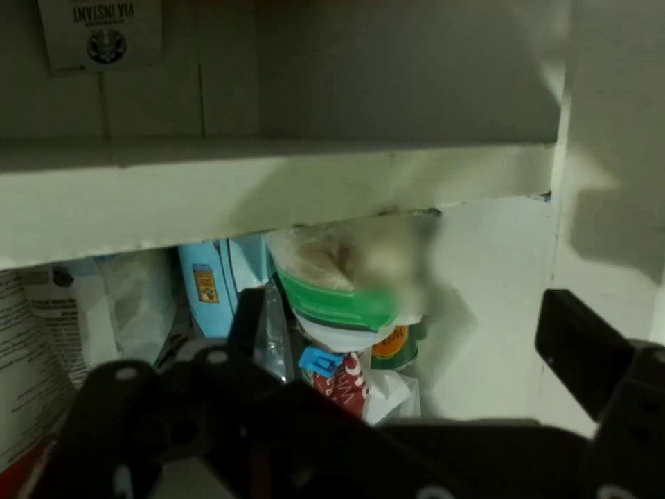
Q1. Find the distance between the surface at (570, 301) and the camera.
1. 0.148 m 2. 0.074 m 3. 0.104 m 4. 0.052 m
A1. 1

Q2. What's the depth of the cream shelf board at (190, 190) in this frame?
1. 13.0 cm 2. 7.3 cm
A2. 1

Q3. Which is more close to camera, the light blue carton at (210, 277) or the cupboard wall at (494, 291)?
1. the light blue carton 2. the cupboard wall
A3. 1

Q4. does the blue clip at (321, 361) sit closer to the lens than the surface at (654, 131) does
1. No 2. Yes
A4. 1

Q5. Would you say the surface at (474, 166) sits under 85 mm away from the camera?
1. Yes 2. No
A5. 2

